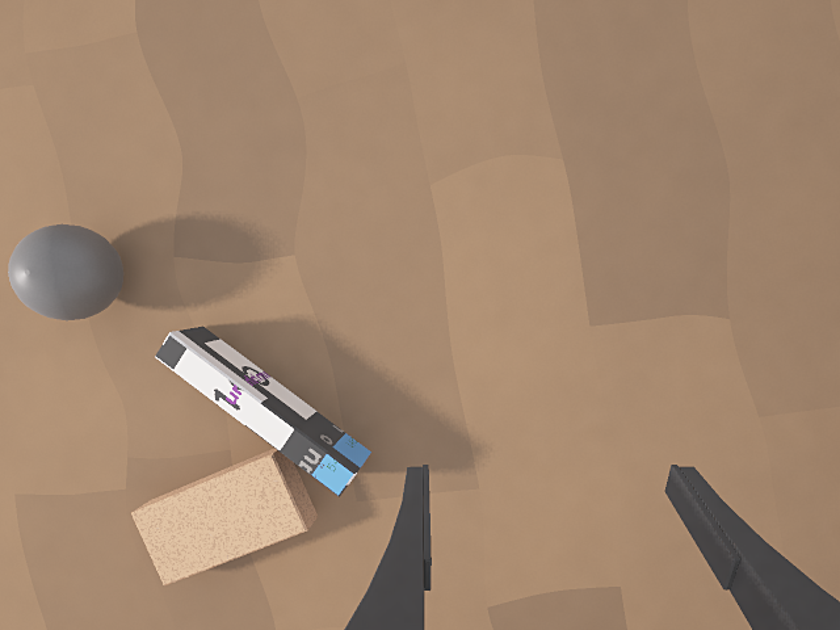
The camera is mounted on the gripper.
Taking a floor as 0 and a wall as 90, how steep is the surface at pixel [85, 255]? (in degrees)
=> 63
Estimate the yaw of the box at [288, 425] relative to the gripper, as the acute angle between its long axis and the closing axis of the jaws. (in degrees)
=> 35
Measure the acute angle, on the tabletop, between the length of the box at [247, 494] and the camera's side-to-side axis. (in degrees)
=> 24
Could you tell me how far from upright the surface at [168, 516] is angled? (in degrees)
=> 90
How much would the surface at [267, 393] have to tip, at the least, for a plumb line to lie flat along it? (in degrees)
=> 0
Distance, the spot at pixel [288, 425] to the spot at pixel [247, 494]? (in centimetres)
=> 4.2
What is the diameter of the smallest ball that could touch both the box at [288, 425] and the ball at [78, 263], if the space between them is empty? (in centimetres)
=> 3.3
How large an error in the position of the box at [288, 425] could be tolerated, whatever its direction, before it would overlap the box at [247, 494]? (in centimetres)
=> 0.8
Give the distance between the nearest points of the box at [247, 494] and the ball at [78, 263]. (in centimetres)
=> 8.4
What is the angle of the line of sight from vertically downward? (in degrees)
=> 9
